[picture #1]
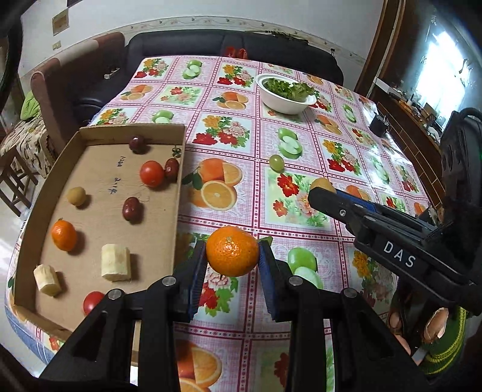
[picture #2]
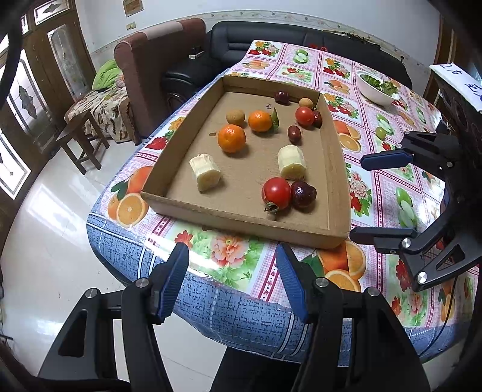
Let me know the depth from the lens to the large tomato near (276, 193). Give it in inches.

6.8 in

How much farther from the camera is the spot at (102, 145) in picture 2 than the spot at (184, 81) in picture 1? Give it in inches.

45.4 in

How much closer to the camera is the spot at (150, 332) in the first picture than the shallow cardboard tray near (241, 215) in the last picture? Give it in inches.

4.2 in

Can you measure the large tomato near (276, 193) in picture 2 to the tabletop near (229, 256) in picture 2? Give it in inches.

2.9 in

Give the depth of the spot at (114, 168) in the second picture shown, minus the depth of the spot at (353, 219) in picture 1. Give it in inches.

49.7 in

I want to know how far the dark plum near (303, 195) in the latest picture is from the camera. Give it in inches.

7.1 in

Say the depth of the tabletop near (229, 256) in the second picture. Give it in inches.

6.6 in

